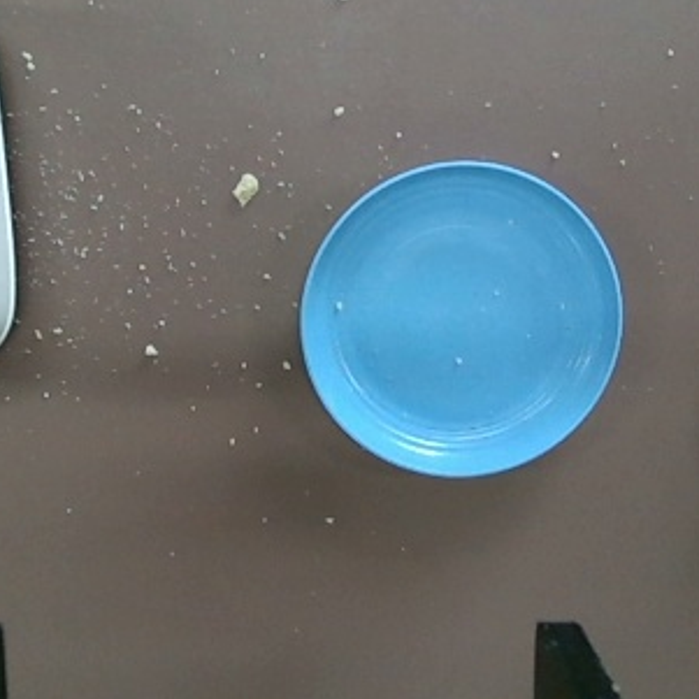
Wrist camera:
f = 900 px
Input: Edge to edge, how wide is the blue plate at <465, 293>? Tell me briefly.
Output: About 0.197 metres across.
